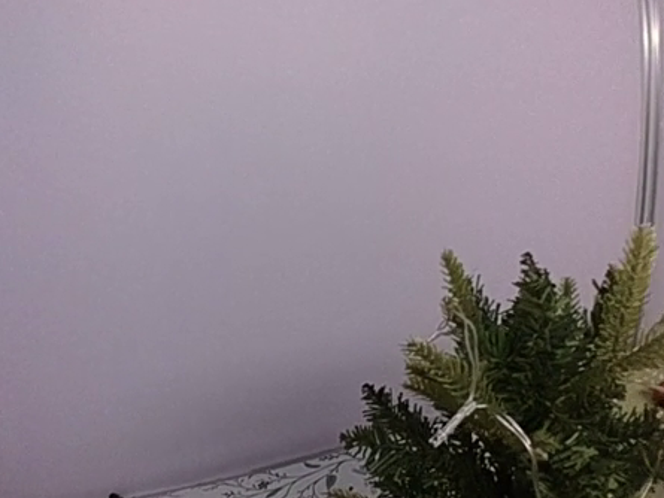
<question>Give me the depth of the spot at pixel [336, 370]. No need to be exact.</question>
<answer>0.71 meters.</answer>
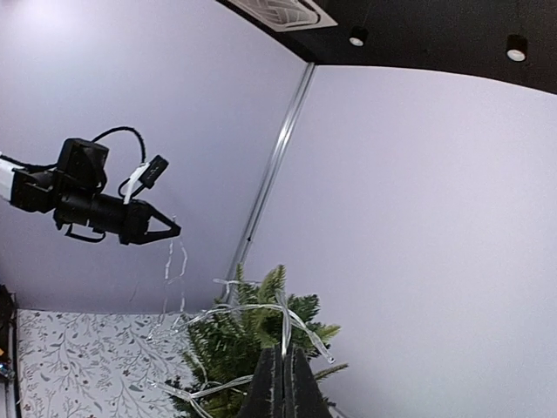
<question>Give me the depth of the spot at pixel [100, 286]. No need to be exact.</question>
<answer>0.75 meters.</answer>
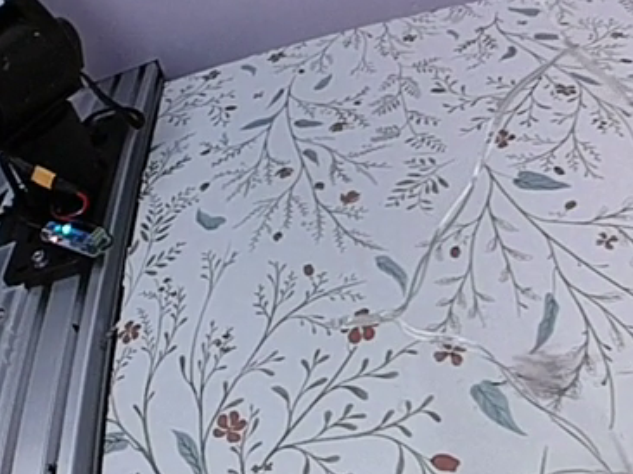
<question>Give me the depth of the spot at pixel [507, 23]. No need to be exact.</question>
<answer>0.48 meters.</answer>
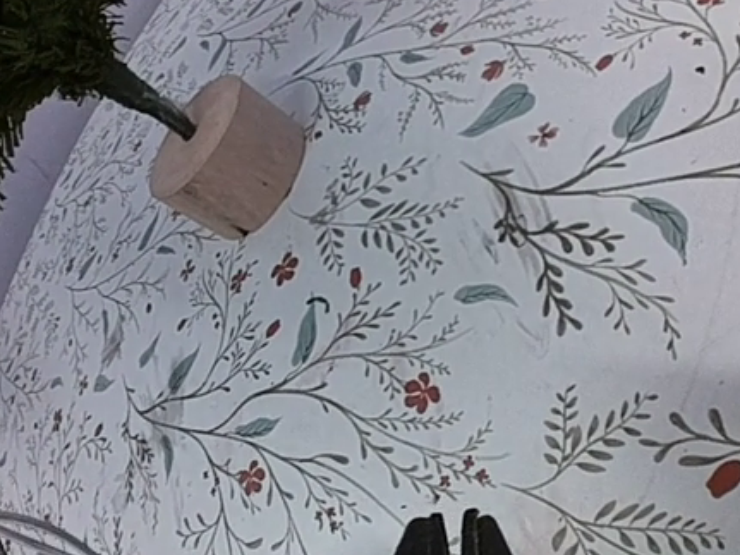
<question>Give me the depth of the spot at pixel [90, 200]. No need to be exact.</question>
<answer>0.54 meters.</answer>
